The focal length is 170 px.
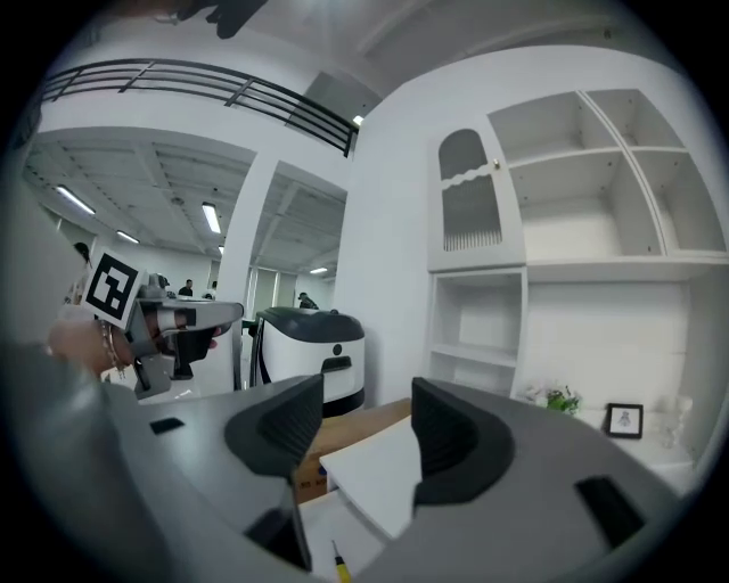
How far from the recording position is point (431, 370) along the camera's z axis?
1.726 ft

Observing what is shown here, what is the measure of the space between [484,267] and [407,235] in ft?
2.065

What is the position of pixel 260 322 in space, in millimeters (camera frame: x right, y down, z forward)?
(-563, 161, 813)

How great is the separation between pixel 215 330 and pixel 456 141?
0.910 meters

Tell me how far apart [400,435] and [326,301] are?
590.1cm

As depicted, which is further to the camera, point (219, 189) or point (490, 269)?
point (219, 189)

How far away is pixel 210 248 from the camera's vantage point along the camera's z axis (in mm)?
4004

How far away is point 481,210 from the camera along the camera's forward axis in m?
0.432

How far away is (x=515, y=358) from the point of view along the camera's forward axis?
1.194 ft

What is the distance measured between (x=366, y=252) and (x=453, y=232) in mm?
843

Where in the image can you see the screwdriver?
(340, 564)

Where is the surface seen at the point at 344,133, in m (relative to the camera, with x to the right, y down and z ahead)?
(-0.317, -2.228, 1.895)

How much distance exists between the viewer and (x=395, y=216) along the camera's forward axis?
42.43 inches

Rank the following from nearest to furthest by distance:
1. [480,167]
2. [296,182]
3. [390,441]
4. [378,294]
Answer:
[390,441] → [480,167] → [378,294] → [296,182]

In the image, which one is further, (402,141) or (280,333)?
(402,141)

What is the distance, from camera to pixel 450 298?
0.613 m

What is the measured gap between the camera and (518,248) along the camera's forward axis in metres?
0.347

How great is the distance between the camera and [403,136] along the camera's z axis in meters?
1.116
